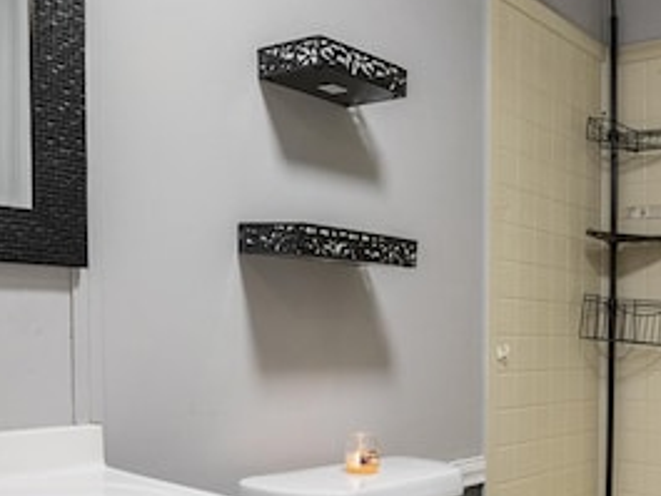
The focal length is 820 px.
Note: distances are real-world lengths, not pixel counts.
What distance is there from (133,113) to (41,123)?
17 centimetres

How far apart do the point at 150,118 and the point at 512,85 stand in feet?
3.89

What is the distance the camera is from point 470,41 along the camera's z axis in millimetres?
2206

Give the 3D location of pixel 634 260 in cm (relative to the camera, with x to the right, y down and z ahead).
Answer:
(102, 4, 262)

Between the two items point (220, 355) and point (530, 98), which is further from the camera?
point (530, 98)

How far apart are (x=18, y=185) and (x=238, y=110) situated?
45 cm

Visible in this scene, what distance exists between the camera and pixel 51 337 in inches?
53.3

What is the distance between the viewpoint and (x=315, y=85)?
5.61ft

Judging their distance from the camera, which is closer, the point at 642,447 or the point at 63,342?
the point at 63,342

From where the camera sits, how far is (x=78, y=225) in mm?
1378

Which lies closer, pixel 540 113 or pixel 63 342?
pixel 63 342

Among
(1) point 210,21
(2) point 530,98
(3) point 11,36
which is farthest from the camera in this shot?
(2) point 530,98

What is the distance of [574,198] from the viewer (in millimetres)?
2538

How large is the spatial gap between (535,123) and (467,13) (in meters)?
0.40

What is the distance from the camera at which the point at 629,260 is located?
8.63 ft

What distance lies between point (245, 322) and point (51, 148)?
0.47 metres

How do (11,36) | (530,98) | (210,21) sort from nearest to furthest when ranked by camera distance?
(11,36)
(210,21)
(530,98)

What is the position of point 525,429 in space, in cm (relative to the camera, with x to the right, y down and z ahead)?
(56, 53, 228)

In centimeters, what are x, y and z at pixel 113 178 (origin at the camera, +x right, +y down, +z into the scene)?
(-35, -11, 144)

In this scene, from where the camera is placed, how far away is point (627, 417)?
8.47ft

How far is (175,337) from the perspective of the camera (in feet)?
4.93

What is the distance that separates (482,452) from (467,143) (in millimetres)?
833

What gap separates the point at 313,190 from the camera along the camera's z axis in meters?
1.76
